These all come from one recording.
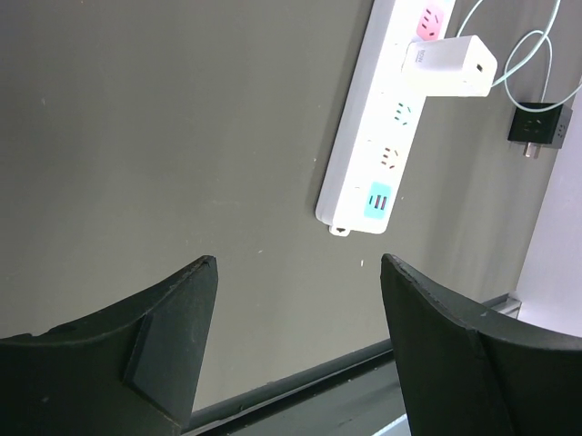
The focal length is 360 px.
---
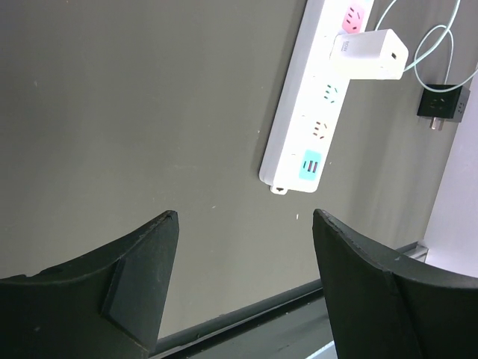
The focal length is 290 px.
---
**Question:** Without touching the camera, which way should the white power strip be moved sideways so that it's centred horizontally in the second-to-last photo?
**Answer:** left

